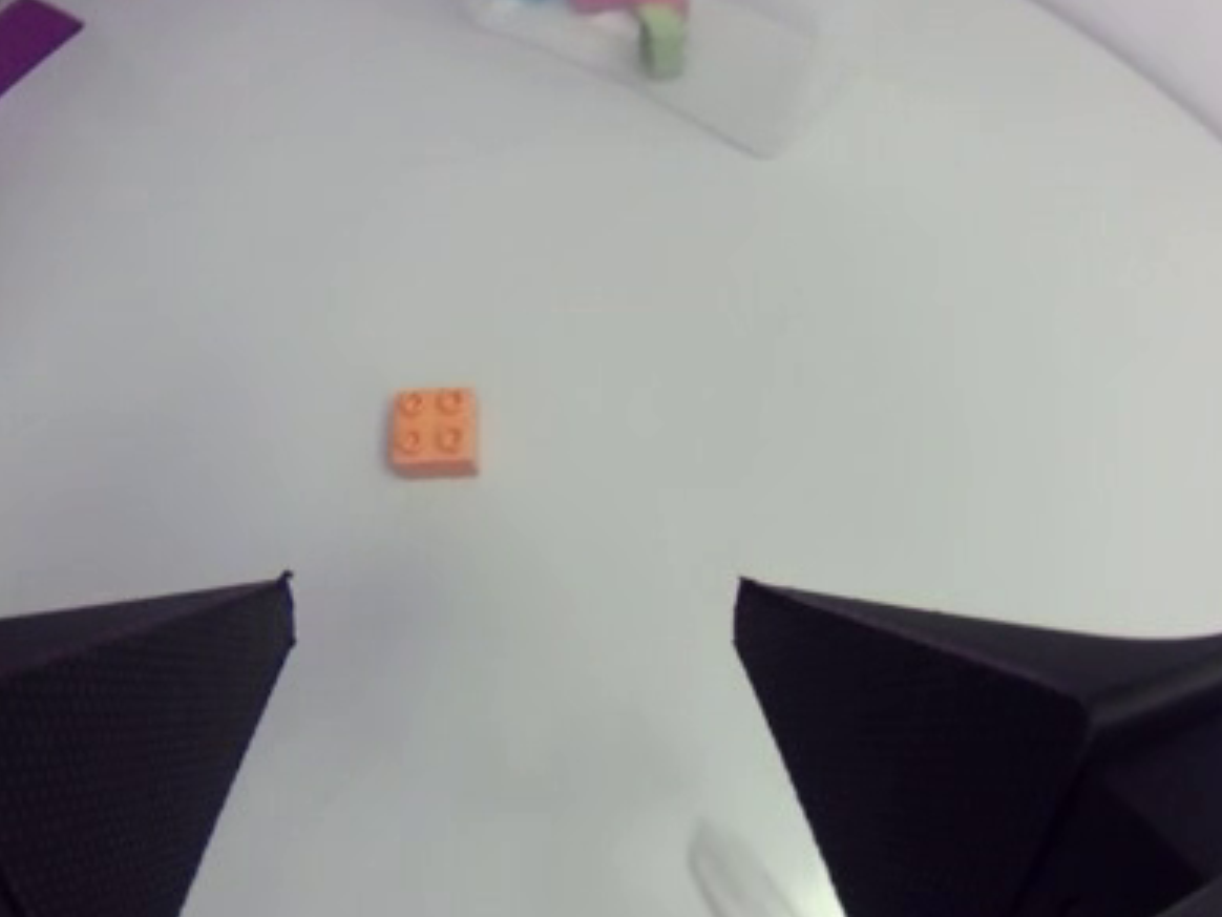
How much is the width of the orange duplo brick seen at (x=436, y=414)? Tell me briefly.

34 millimeters

What depth does the camera see the orange duplo brick seen at (x=436, y=414) at? Tell me briefly.

Around 291 millimeters.

